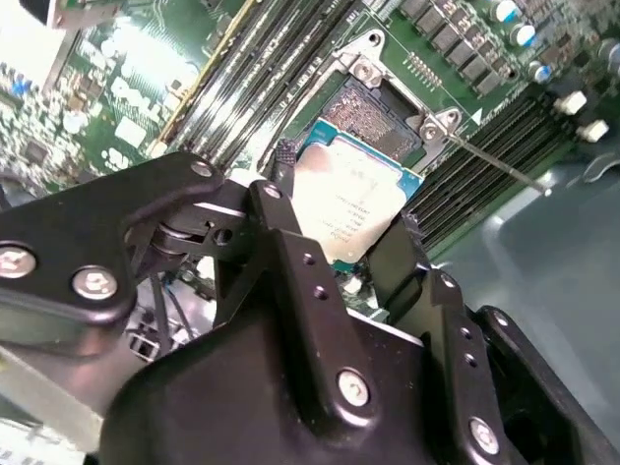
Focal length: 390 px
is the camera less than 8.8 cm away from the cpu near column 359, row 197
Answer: nope
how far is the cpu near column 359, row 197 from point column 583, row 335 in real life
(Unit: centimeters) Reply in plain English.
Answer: 10.5 cm or so.
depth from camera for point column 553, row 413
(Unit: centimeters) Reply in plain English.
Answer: That's 8.6 cm.
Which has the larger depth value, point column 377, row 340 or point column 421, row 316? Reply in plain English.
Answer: That's point column 421, row 316.
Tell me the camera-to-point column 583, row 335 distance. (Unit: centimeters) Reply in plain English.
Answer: Approximately 15.3 cm.
